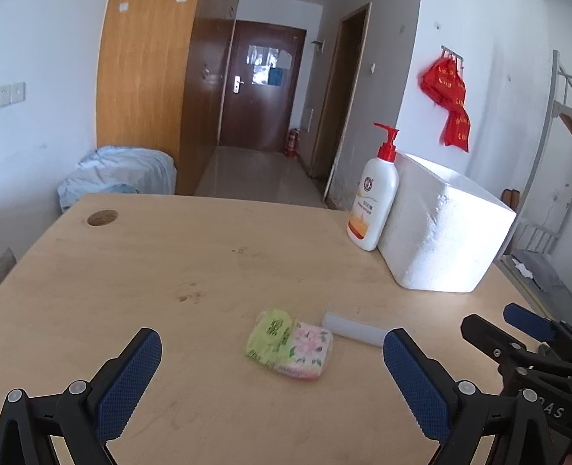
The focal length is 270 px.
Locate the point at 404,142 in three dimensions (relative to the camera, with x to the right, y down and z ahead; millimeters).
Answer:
(743, -574, 1480)

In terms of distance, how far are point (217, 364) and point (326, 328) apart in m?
0.115

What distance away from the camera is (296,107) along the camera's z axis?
3.637m

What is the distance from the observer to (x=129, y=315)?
0.736ft

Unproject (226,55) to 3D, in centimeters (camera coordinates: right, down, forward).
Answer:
(-73.8, -233.7, 284.8)

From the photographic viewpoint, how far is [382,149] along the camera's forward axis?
0.363 metres

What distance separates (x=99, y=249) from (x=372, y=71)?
2075 mm

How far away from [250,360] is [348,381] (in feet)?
0.304

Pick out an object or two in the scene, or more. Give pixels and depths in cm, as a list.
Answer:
- white foam stick [352,329]: 25.9 cm
- pink flowered tissue pack [309,351]: 22.2 cm
- green tissue pack [270,336]: 22.6 cm
- wooden table [184,264]: 31.0 cm

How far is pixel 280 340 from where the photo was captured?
225 millimetres

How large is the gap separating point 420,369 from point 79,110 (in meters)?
1.672

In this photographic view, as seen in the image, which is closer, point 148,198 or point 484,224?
point 484,224

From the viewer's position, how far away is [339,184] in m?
2.253

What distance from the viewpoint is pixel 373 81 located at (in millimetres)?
1674

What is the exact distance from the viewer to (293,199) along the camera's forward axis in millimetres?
2462

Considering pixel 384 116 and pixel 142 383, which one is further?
pixel 384 116

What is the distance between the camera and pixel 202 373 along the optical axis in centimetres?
19.3
